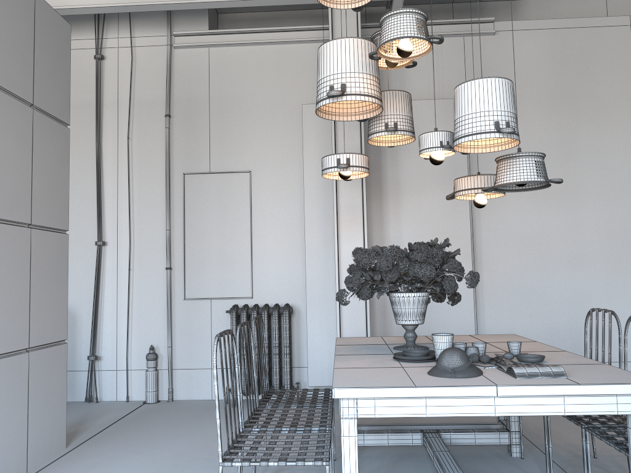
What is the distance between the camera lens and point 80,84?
5919 mm

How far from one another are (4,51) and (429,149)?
2694mm

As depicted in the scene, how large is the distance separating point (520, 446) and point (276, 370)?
2.37m

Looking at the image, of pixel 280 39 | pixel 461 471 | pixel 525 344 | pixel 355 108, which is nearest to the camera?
pixel 461 471

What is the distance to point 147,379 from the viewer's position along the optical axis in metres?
5.51

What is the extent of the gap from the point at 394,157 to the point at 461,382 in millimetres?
3672

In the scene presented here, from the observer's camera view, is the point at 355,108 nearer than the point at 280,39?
Yes

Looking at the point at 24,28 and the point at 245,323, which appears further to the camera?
the point at 24,28

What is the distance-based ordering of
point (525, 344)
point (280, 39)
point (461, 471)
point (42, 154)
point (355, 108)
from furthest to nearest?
point (280, 39) → point (42, 154) → point (355, 108) → point (525, 344) → point (461, 471)

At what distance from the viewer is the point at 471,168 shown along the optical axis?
18.5 feet

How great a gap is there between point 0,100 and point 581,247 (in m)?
5.21

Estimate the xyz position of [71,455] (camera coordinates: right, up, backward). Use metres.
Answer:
(-1.73, -1.55, -3.88)

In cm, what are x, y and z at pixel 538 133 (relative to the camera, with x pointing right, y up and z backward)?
(230, 107, -565)

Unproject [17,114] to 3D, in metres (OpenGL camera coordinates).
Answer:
(-1.93, 0.79, -3.54)

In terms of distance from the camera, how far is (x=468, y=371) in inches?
88.4

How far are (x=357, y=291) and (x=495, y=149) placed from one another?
1.07m

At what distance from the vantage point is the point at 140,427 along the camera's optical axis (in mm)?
4576

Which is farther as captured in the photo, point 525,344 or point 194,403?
point 194,403

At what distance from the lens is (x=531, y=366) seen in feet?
7.31

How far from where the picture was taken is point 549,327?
549 cm

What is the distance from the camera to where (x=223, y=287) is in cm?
567

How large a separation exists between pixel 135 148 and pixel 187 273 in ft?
4.76

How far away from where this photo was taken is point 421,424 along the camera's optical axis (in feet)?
13.5
